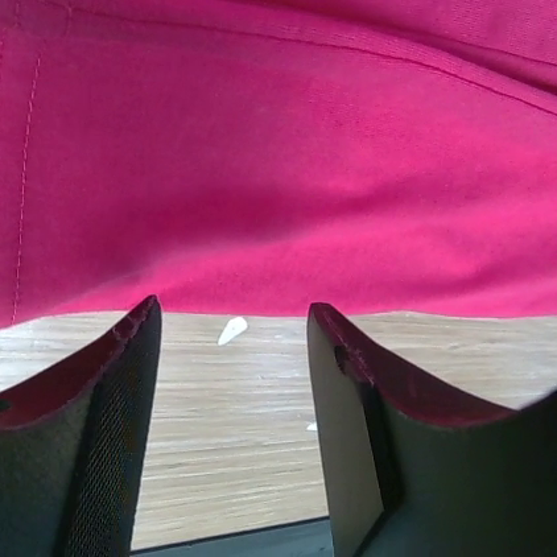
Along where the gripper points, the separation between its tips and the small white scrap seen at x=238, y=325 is 0.023 meters.
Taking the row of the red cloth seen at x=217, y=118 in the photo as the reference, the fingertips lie below it.
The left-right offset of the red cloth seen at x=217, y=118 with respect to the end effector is 0.005 meters left.
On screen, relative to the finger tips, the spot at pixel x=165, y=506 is lower.
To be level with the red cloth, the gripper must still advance 0.028 meters.
